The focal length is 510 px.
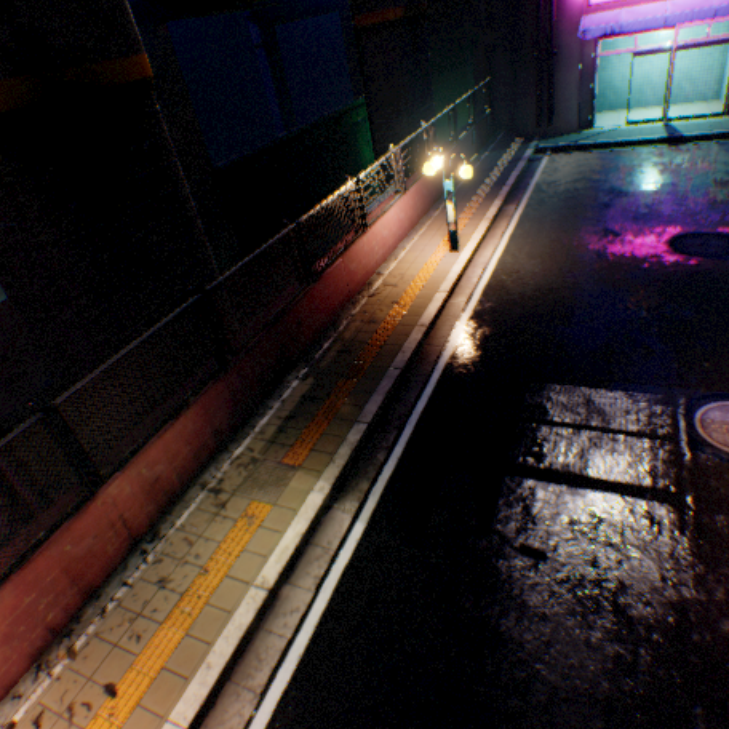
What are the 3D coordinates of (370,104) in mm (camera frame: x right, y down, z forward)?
(196, -8942, 17331)

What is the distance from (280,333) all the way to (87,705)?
5.47m

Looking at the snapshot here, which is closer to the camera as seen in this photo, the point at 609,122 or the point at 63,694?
the point at 63,694

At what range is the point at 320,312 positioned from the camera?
9847mm

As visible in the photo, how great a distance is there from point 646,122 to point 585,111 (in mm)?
2177

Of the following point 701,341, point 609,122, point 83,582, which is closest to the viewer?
point 83,582

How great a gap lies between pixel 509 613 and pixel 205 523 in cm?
377

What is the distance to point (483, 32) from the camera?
20200mm

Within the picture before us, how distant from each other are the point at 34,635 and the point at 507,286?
9450mm

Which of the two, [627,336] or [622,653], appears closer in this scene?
[622,653]

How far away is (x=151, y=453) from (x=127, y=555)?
1239 millimetres

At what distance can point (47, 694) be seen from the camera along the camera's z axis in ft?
16.8

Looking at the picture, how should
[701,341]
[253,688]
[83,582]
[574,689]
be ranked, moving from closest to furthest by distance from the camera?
[574,689], [253,688], [83,582], [701,341]

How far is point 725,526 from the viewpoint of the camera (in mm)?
5500

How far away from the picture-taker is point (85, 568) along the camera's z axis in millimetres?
5795

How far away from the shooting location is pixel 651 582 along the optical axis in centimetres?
516

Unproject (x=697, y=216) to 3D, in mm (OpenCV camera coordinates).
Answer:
(7801, -3476, 11855)

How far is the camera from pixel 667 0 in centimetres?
1616

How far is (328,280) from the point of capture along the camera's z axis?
10001 mm

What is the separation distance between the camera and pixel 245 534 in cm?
631

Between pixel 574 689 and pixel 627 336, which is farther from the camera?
pixel 627 336

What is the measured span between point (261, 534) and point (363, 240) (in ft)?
23.0

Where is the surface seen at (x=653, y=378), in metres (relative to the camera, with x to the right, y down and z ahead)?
(4.30, 0.19, 7.61)
